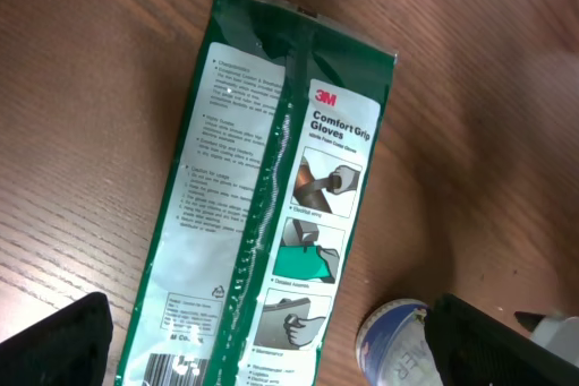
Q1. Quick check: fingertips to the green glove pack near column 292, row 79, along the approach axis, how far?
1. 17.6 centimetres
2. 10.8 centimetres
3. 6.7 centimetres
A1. 1

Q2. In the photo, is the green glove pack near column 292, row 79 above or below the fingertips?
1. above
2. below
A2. 1

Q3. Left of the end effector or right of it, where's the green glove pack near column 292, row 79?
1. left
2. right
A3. 2

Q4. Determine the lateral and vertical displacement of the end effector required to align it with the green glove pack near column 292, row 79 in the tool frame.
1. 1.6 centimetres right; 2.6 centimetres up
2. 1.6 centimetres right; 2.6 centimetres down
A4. 1

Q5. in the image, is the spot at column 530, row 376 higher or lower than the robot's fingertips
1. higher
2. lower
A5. 2

